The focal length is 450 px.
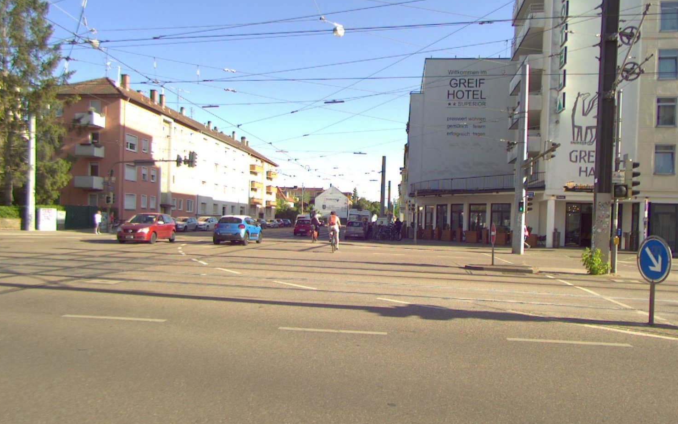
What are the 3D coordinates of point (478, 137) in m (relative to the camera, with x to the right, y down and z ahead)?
(12.73, -6.45, 41.18)

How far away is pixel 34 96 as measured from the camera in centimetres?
3254

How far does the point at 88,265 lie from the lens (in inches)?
429

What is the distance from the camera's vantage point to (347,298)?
7.60 metres

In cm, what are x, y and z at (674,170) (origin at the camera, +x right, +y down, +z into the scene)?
(2057, -246, 2766)

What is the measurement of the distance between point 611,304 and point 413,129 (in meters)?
35.5

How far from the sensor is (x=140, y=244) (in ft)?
57.1

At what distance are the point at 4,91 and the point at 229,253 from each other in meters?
25.6

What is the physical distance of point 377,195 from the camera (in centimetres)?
4247

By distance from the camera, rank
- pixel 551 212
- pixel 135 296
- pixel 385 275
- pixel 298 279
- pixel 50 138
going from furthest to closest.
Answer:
1. pixel 50 138
2. pixel 551 212
3. pixel 385 275
4. pixel 298 279
5. pixel 135 296

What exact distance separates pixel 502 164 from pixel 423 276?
33.3 metres

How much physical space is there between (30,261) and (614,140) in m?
30.9

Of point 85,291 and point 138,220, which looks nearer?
point 85,291

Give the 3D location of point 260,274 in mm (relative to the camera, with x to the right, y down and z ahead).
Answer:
(-1783, 1365, 10294)

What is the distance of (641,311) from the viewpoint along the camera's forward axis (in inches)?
275

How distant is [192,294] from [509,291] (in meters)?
6.01

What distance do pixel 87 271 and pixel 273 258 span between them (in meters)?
5.25

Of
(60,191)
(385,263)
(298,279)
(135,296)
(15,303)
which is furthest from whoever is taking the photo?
(60,191)

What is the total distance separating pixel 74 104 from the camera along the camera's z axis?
42811 millimetres

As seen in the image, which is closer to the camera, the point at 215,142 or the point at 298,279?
the point at 298,279

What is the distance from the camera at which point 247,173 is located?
237 ft

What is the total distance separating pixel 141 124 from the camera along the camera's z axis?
46346 millimetres

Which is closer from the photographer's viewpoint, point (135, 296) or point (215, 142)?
point (135, 296)
